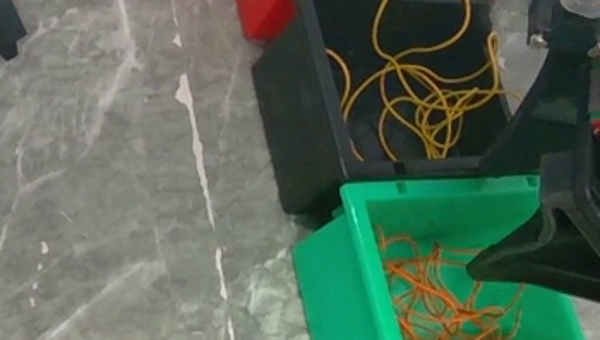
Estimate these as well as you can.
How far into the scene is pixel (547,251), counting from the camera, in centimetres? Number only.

35.0

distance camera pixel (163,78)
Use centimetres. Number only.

45.7

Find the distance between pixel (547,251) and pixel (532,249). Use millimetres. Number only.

6

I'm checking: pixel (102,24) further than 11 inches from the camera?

Yep

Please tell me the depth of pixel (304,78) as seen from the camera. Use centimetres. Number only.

43.0

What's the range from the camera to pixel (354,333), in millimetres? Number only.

396

